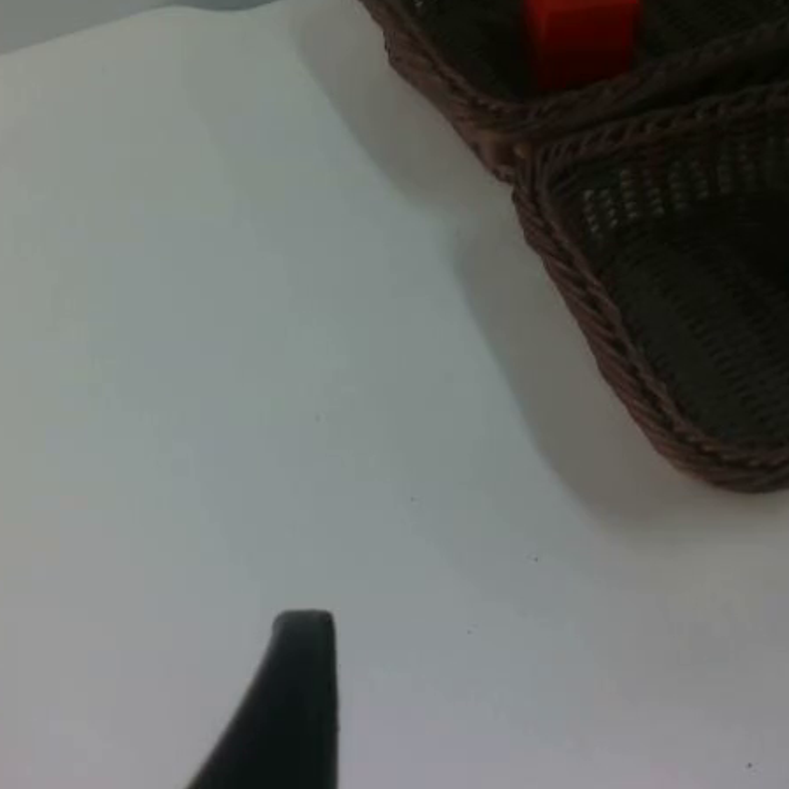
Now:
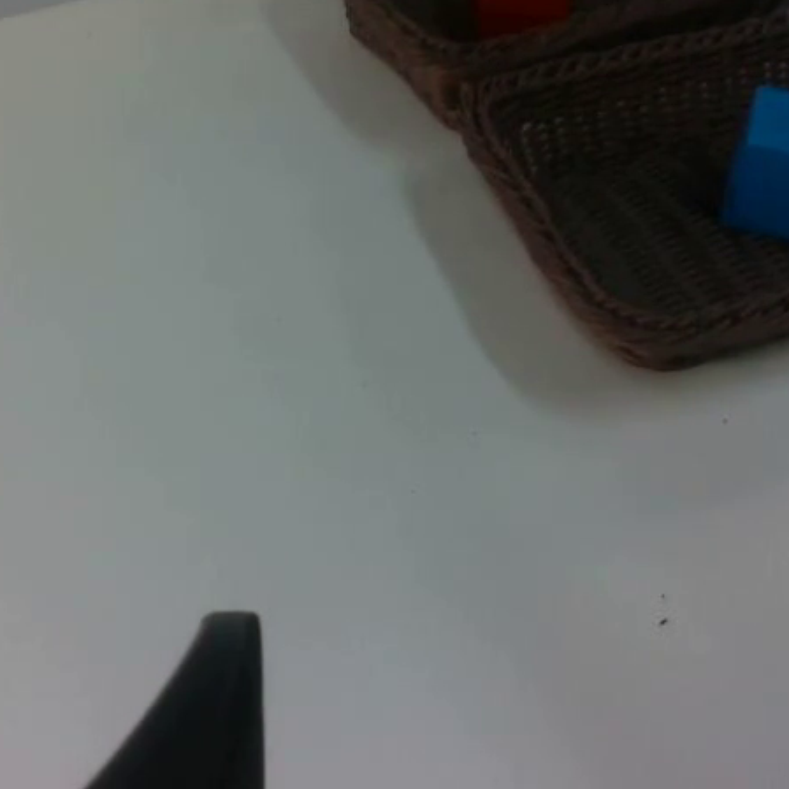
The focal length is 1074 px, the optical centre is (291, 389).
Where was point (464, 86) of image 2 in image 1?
[520, 152]
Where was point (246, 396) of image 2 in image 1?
[284, 512]
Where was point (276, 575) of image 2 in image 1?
hidden
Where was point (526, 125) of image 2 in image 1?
[589, 192]
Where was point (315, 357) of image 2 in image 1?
[358, 464]
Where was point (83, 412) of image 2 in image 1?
[108, 532]
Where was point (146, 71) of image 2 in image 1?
[167, 112]
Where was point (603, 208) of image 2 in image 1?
[675, 284]
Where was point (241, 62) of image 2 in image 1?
[270, 100]
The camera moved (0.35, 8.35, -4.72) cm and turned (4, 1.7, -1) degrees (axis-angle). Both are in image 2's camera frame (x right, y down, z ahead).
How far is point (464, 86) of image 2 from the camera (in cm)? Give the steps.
Same point in image 1: (520, 152)
Lens distortion: small
Without the rotation = (520, 152) rotated by (-4, -1.7, 1) degrees = (488, 234)
Parallax in y = 234 − 86 = 148 px
Pixels from centre = 234 − 389 = -155 px
Depth = (focal length × move down − pixels from centre × move ahead) ÷ parallax = (1074 × 8.35 − (-155) × (-4.72)) ÷ 148 = (8967.9 − 731.6) ÷ 148 = 8236.3 ÷ 148 = 55.7 cm
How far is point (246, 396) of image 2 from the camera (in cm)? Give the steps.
Same point in image 1: (284, 512)
Lens distortion: small
Without the rotation = (284, 512) rotated by (-4, -1.7, 1) degrees = (249, 588)
Parallax in y = 588 − 396 = 192 px
Pixels from centre = 588 − 389 = 199 px
Depth = (focal length × move down − pixels from centre × move ahead) ÷ parallax = (1074 × 8.35 − 199 × (-4.72)) ÷ 192 = (8967.9 − (-939.28)) ÷ 192 = 9907.18 ÷ 192 = 51.6 cm
